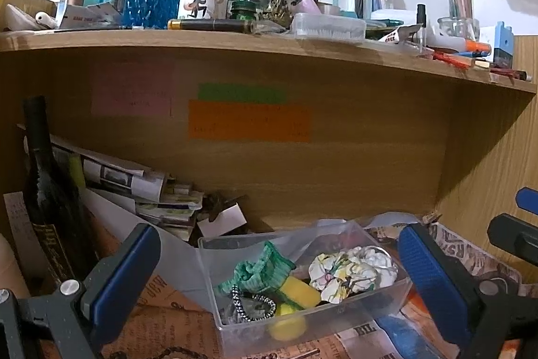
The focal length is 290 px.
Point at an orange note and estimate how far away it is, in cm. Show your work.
Position in the image: (234, 121)
Endpoints: (188, 119), (310, 124)
Span in pixels = sqrt((310 - 188)**2 + (124 - 119)**2) = 122 px
Actual span ~ 20.7 cm
Depth = focal length * actual span / span in pixels = 290 * 20.7 / 122 = 49.2 cm
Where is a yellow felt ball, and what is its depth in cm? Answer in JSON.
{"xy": [288, 329], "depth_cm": 27.0}
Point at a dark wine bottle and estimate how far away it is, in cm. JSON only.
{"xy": [54, 206], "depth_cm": 23.4}
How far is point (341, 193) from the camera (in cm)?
54.4
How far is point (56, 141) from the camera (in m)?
0.30
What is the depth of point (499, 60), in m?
0.36
